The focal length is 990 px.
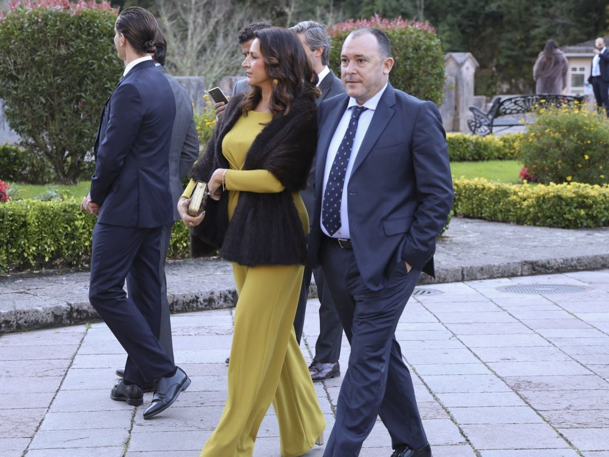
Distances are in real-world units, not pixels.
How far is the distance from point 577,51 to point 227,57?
17.8m

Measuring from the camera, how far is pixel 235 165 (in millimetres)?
4069

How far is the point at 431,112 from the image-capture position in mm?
3808

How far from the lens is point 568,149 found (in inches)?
481

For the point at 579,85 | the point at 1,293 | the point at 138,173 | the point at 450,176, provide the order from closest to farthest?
the point at 450,176
the point at 138,173
the point at 1,293
the point at 579,85

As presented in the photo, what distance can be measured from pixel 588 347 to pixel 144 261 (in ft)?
9.62

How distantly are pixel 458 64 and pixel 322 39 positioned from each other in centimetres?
1808

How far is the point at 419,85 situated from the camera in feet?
48.2

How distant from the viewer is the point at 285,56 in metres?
3.93

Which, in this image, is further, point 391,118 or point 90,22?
point 90,22

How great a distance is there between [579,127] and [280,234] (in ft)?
29.9

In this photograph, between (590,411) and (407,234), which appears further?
(590,411)

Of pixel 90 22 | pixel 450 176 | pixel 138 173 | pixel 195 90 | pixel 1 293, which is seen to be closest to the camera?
pixel 450 176

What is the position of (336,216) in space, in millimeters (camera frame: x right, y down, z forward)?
(122, -47, 3832)

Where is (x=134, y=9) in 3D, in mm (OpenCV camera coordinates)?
(-817, -1054, 4798)

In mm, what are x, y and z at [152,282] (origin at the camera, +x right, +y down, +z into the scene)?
(-776, 273, 5097)

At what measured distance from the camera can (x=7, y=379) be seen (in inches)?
220

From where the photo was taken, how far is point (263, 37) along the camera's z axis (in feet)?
12.9

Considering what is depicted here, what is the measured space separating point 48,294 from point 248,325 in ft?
12.2

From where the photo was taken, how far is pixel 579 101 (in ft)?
61.9

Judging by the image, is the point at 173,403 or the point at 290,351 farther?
the point at 173,403

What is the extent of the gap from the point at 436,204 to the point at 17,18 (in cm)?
870

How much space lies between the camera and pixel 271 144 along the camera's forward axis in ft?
12.9
